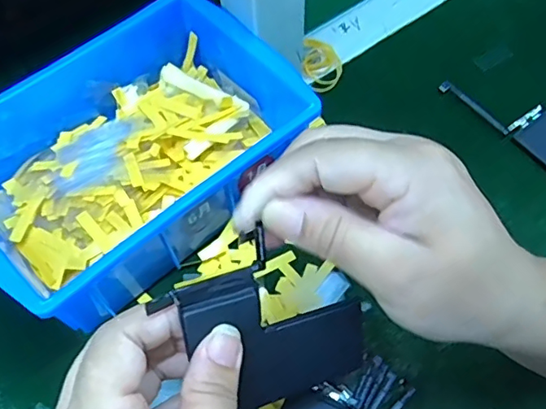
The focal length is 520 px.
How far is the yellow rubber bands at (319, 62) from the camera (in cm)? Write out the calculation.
Edges: (320, 40), (320, 93)
True span ≈ 4.1 cm
Span in the image = 93 - 40 = 53 px
Distance = focal length × true span / span in the image = 520 × 4.1 / 53 = 40.2 cm
